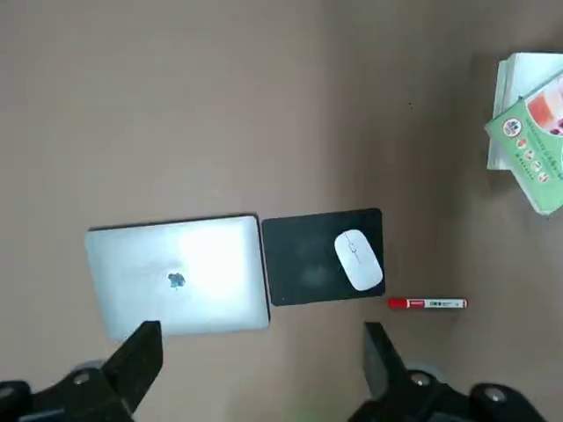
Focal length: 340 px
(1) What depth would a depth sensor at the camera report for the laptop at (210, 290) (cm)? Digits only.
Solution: 61.2
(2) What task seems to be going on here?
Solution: A robot seems to be getting ready to handle or arrange items on a flat surface.
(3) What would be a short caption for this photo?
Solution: Robot gripper above desk items
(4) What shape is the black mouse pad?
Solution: Rectangular
